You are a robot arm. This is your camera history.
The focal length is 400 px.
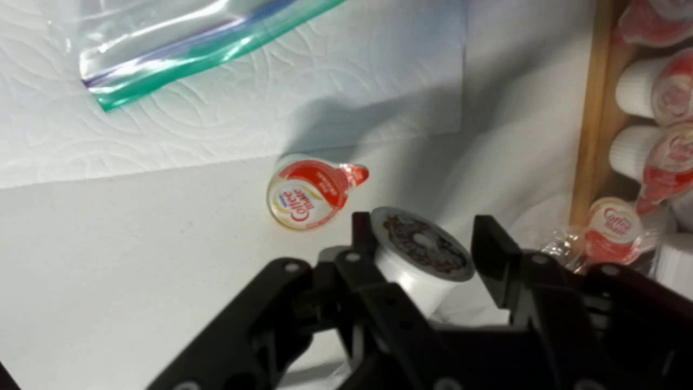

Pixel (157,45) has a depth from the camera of 16.3cm.
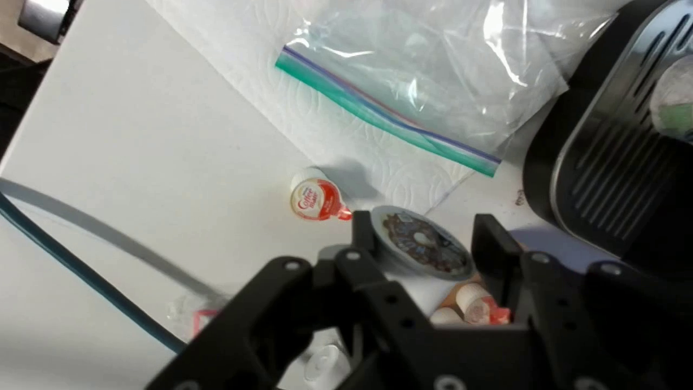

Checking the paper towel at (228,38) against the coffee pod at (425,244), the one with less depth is the coffee pod.
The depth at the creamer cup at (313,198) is 27.1cm.
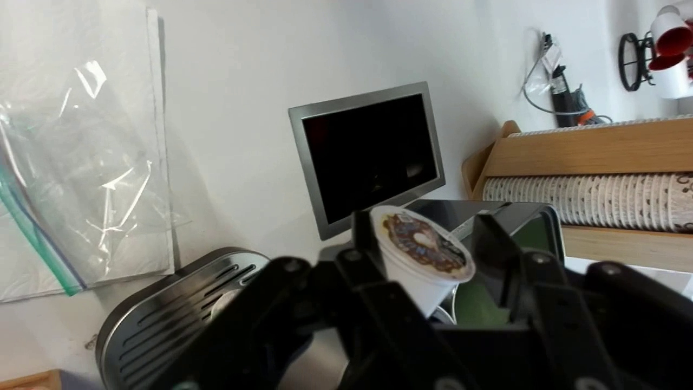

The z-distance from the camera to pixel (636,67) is 130.0cm.
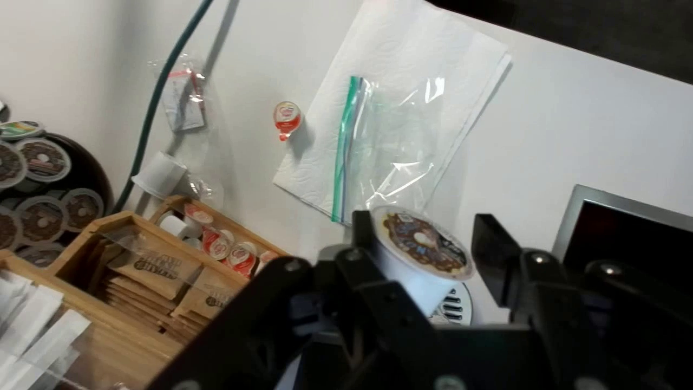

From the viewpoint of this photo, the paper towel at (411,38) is 47.7cm away.
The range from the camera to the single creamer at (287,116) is 46.6cm.
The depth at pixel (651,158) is 49.7cm.
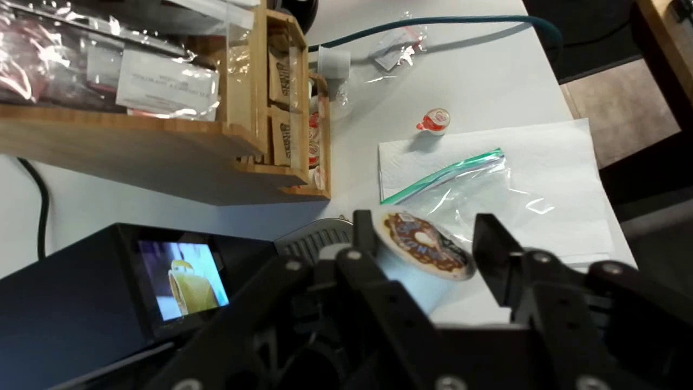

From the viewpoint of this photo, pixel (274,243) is 53.8cm away.
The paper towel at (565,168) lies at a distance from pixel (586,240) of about 9.6cm.
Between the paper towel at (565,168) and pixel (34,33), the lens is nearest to pixel (34,33).
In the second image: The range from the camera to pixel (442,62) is 28.4cm.
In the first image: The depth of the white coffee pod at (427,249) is 16.0cm.
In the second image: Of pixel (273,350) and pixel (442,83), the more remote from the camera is pixel (442,83).
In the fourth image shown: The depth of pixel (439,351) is 7.7cm.
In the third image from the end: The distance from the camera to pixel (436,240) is 16.4cm.
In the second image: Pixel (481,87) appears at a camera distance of 29.6cm.
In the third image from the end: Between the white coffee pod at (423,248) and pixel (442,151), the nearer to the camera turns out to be the white coffee pod at (423,248).
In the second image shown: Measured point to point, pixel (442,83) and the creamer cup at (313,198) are 12.5cm apart.
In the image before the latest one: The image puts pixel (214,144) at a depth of 49.9cm.
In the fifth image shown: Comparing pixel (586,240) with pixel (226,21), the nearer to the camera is pixel (226,21).
